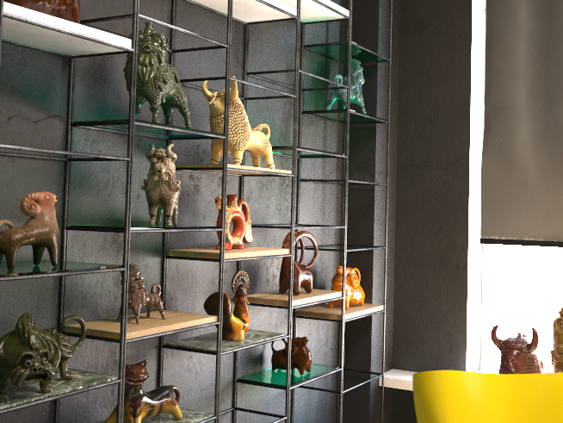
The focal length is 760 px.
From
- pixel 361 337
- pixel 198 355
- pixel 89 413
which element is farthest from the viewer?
pixel 361 337

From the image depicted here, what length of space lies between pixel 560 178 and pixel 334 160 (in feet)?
3.93

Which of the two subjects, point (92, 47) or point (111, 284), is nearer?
point (92, 47)

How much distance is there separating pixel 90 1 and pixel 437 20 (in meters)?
2.32

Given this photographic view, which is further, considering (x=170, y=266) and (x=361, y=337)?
(x=361, y=337)

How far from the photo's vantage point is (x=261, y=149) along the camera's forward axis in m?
3.12

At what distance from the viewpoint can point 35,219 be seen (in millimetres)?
2226

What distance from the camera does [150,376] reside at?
2.90 m

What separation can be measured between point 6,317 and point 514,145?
109 inches

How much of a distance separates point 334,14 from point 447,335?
188cm

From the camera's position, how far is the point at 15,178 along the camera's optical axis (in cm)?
234

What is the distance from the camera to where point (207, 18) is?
10.2 ft

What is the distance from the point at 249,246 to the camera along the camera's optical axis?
3.32 metres

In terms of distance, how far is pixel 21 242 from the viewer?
2.14m

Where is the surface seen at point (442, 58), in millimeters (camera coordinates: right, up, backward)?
(918, 871, -4250)

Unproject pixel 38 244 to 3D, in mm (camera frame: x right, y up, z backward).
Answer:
(-689, -91, -2214)

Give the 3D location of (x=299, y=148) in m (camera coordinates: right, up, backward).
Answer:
(0.08, 0.27, -3.25)

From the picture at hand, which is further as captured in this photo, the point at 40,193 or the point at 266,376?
the point at 266,376

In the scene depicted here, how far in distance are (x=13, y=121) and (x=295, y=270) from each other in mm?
1496

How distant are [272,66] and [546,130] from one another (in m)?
1.53

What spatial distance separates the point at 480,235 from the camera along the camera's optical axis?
172 inches

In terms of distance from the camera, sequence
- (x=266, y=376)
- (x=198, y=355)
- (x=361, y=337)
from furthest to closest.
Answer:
1. (x=361, y=337)
2. (x=266, y=376)
3. (x=198, y=355)

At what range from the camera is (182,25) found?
9.78 ft
